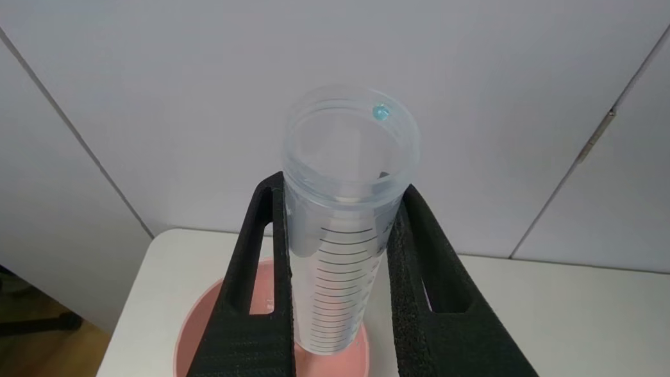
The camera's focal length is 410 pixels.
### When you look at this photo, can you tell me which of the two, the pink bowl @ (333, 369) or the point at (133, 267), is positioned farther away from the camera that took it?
the point at (133, 267)

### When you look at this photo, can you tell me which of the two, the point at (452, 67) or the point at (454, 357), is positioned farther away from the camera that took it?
the point at (452, 67)

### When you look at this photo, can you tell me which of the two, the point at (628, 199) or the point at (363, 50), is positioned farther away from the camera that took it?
the point at (628, 199)

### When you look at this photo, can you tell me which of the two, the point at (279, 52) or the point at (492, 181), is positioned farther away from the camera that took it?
the point at (492, 181)

